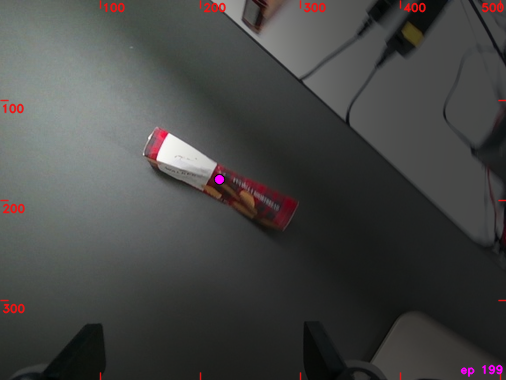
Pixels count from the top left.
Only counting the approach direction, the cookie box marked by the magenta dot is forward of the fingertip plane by 29 centimeters.
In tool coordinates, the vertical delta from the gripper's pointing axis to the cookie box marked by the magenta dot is 5 centimeters up.
